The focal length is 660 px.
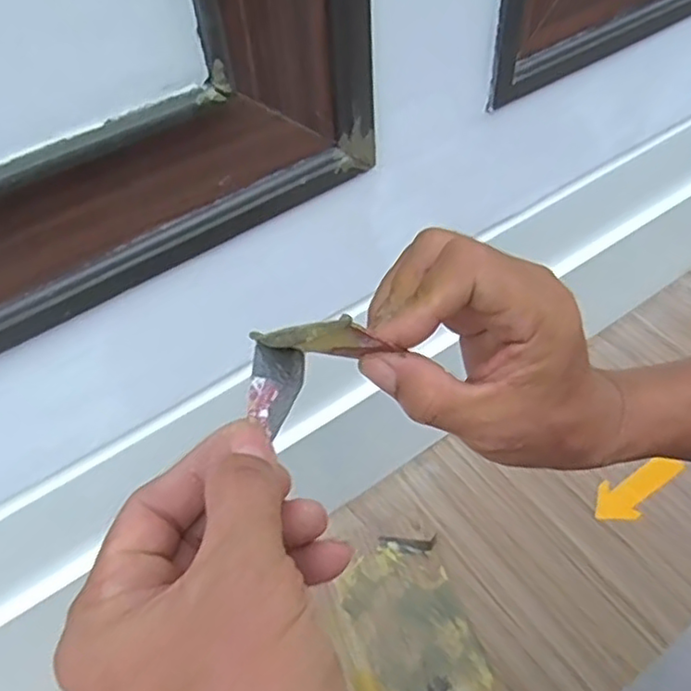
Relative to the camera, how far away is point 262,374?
0.797ft

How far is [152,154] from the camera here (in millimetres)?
345

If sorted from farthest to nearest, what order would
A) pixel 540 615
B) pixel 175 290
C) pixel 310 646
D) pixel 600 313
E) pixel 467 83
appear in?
pixel 600 313 > pixel 540 615 > pixel 467 83 > pixel 175 290 > pixel 310 646

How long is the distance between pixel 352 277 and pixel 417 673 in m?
0.381

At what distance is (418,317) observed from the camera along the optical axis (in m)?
0.250

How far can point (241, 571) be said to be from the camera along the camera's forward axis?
0.174 meters

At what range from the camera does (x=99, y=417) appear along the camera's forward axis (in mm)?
431

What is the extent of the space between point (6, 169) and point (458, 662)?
55.6 centimetres

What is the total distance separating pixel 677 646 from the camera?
0.611 m

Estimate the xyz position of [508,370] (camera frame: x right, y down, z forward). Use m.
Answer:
(0.066, 0.010, 0.264)

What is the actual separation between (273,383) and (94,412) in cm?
23.0

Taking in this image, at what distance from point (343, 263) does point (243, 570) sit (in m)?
0.334

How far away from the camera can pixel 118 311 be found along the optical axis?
389 mm

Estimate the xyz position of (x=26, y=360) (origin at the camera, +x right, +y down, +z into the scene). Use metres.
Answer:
(-0.184, 0.009, 0.381)

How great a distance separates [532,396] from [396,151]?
24.2 centimetres

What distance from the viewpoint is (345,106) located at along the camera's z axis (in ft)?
1.296

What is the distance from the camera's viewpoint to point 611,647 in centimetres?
61.6

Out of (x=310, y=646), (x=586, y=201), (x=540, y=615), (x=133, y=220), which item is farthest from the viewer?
(x=586, y=201)

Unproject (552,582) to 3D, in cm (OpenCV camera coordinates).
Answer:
(20.9, 23.9, 66.0)

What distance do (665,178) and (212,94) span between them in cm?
78.2

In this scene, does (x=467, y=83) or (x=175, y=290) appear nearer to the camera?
(x=175, y=290)

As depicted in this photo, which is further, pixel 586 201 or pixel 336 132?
pixel 586 201

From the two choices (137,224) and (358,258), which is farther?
(358,258)
